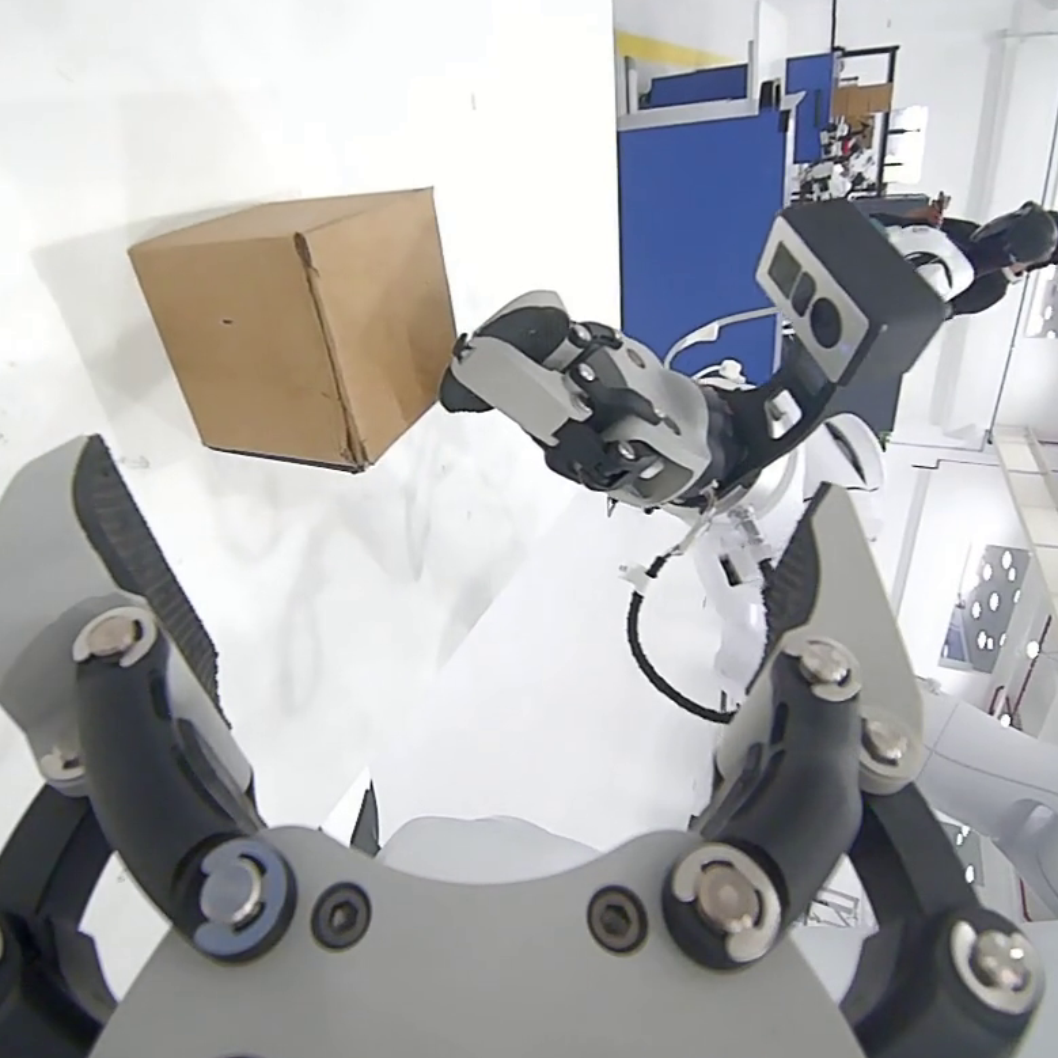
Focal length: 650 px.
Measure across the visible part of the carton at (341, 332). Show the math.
Real size ≈ 10.9 cm
Endpoints: (170, 361), (453, 314)
Apparent size = √((453 - 170)² + (361 - 314)²) = 287 px
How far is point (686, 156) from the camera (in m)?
1.094
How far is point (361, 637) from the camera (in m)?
0.379
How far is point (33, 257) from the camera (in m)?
0.199
